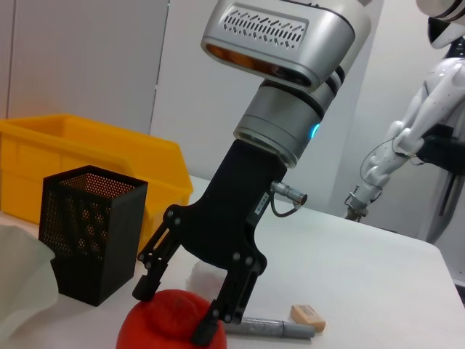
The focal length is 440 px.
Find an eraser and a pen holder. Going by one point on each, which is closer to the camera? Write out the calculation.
Eraser: at (304, 314), depth ~ 45.4 cm
Pen holder: at (92, 205), depth ~ 39.4 cm
Depths: 39.4 < 45.4
Closer to the camera: pen holder
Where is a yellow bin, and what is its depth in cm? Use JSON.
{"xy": [42, 147], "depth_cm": 52.7}
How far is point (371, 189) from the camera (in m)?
1.95
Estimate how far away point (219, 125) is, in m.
0.92
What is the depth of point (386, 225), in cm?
255.1
